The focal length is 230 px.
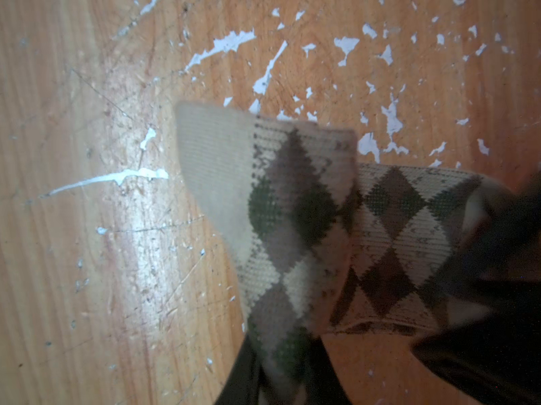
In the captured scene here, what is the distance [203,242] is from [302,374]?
0.071 meters

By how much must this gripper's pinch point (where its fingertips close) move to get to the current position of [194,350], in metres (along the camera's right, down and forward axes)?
(-0.041, 0.021, 0.021)

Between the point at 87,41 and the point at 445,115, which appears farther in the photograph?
the point at 445,115

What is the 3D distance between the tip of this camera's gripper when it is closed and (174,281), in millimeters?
55

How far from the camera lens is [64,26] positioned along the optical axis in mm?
103

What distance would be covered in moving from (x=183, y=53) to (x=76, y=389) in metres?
0.156

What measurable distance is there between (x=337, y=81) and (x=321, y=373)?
0.120 meters

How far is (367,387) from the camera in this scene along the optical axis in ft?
0.418

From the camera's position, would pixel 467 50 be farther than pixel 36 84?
Yes

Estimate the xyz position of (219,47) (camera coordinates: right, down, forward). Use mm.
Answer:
(-25, -71, 110)

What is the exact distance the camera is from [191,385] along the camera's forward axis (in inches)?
4.63

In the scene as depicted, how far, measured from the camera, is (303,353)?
0.068 meters

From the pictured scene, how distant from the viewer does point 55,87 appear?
0.342 feet

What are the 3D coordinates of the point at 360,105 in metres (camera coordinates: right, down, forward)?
(0.049, -0.050, 0.120)

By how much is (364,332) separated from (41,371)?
0.156m

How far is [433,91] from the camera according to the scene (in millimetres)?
124

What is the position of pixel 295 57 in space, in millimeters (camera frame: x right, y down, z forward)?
(13, -70, 115)

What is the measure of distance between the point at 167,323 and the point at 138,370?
2.4 cm

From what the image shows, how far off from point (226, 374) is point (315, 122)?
0.426 feet

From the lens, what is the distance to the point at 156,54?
0.108 metres

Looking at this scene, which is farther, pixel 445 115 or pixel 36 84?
pixel 445 115

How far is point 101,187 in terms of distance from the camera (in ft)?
0.355

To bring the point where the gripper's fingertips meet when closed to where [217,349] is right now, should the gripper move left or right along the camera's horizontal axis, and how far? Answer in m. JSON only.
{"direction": "left", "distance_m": 0.030}

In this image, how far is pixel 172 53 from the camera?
10.8 centimetres

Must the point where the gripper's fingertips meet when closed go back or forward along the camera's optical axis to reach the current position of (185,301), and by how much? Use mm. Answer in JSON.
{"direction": "forward", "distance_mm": 20}
